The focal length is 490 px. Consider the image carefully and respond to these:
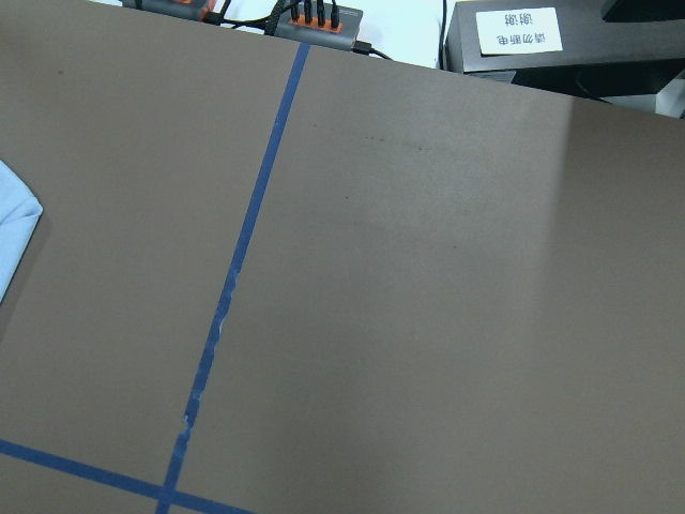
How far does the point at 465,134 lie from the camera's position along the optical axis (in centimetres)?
43.6

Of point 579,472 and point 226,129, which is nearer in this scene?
point 579,472

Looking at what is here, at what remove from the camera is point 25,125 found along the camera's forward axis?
0.45 meters

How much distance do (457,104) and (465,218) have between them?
0.11 m

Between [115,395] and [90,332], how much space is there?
57 mm

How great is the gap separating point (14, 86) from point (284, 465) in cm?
42.1

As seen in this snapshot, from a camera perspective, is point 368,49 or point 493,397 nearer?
point 493,397

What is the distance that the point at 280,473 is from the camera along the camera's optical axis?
0.38 m

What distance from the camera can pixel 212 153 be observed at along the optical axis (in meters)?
0.44

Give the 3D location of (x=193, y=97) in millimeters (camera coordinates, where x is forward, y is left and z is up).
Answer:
(452, 137, 144)

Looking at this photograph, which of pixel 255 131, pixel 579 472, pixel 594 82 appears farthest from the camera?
pixel 594 82

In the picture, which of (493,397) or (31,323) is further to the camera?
(31,323)

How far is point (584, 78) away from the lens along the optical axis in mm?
508

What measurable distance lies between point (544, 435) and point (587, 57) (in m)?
0.36

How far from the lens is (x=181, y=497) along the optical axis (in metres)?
0.38

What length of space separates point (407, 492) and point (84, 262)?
32.4 centimetres

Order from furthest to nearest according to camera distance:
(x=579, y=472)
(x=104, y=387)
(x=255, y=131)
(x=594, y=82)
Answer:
(x=594, y=82)
(x=255, y=131)
(x=104, y=387)
(x=579, y=472)

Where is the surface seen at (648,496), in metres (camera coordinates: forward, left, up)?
(0.368, -0.228, -0.180)

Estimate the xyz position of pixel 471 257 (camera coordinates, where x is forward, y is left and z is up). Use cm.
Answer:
(41.2, -10.6, -0.2)

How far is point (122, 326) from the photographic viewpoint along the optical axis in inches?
16.10

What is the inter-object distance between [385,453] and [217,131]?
1.009ft

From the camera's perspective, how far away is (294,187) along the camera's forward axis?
16.92 inches

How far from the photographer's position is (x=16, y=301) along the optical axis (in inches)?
16.41
